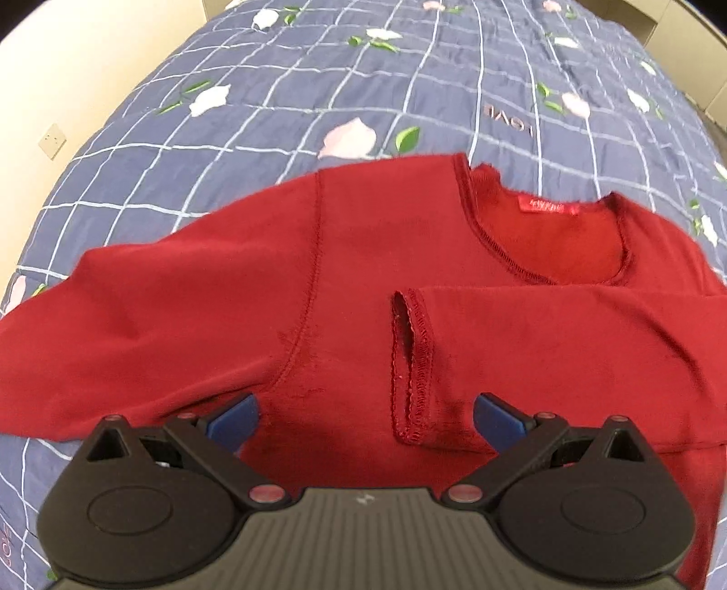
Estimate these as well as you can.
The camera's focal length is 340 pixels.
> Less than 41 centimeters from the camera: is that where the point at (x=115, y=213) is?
Yes
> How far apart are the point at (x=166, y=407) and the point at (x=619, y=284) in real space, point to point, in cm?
Approximately 30.6 centimeters
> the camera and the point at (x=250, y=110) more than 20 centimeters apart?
Yes
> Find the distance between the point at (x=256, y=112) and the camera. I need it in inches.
Approximately 9.8 inches
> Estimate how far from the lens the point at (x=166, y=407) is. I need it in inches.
Approximately 5.8 inches
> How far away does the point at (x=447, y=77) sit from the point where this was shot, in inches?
Approximately 11.0 inches
